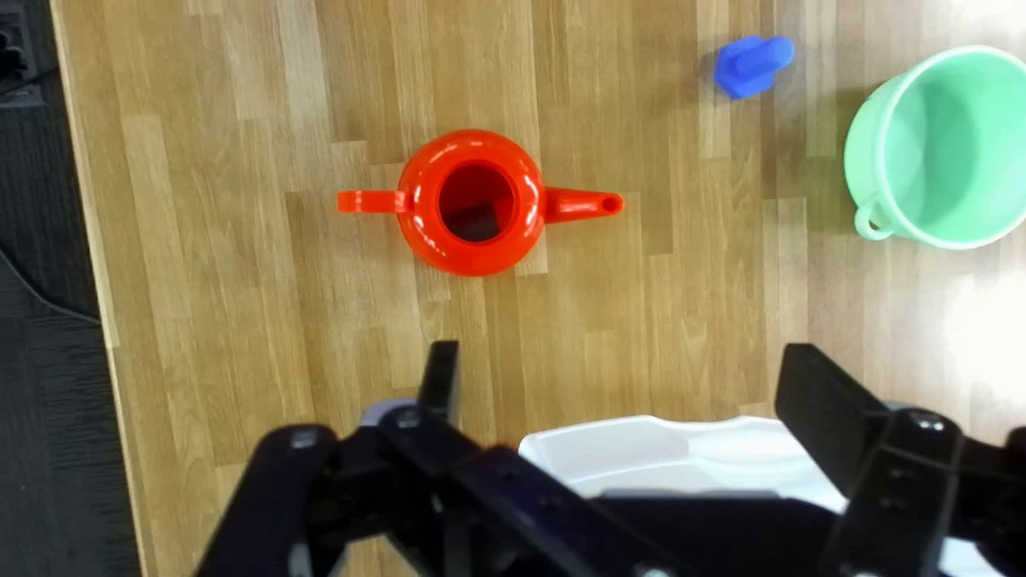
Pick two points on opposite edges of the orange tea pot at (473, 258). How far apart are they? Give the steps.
Actual size ≈ 10.1 cm
Edges: (444, 134), (513, 267)
Size in the image = sqrt((513 - 444)^2 + (267 - 134)^2) = 150 px
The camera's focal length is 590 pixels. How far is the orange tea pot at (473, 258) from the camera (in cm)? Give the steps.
Depth = focal length * actual size / size in the image = 590 * 10.1 / 150 = 39.7 cm
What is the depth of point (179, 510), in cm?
47.9
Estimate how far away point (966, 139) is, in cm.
50.6
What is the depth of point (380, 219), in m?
0.468
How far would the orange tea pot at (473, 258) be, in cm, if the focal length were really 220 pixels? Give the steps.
Depth = focal length * actual size / size in the image = 220 * 10.1 / 150 = 14.8 cm
